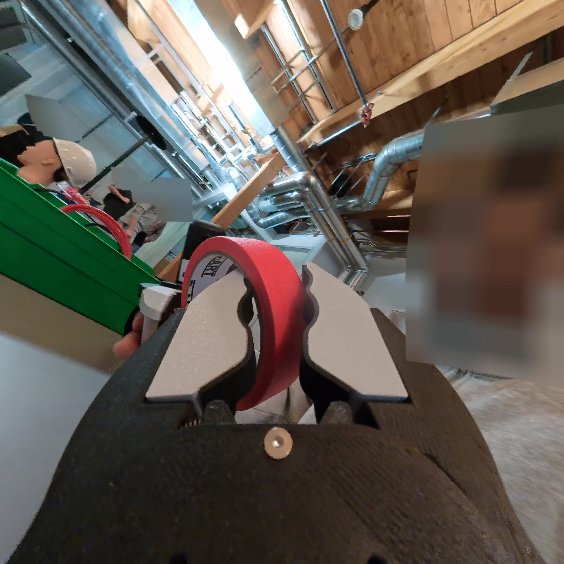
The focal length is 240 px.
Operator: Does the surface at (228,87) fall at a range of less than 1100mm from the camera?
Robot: No
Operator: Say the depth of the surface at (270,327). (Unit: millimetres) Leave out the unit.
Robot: 103
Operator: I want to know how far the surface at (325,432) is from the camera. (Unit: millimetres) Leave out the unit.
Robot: 52
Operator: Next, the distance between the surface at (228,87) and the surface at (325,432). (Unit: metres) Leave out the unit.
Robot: 3.142
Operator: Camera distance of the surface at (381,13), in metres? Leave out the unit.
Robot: 1.920
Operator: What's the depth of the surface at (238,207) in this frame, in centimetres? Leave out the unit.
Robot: 296.5
